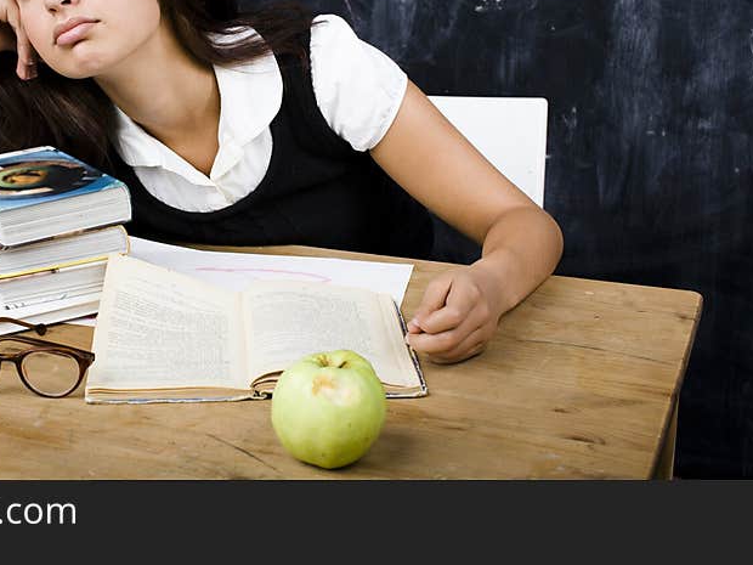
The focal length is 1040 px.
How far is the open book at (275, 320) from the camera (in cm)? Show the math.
Endpoints: (94, 328), (405, 328)
Real size ≈ 32.9 cm
Size in pixels = 405 - 94 = 311 px
Depth = focal length * real size / size in pixels = 1040 * 32.9 / 311 = 110.0 cm
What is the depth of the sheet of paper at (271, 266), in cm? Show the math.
Endpoints: (130, 255), (410, 282)
Real size ≈ 36.5 cm
Size in pixels = sqrt((410 - 130)^2 + (282 - 255)^2) = 281 px
Depth = focal length * real size / size in pixels = 1040 * 36.5 / 281 = 135.1 cm
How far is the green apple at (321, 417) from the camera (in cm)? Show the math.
Endpoints: (328, 351), (328, 469)
Real size ≈ 9.8 cm
Size in pixels = 469 - 351 = 118 px
Depth = focal length * real size / size in pixels = 1040 * 9.8 / 118 = 86.4 cm
